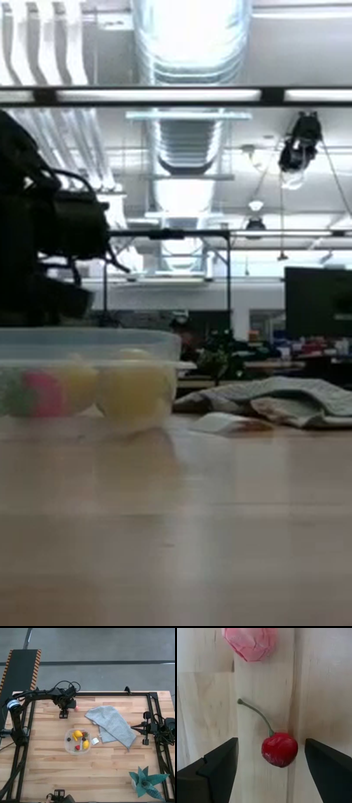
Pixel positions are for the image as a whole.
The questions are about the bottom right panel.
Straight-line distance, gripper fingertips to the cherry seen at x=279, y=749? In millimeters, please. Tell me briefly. Distance from the claw tips to the cherry seen at x=279, y=749 is estimated at 9 millimeters.
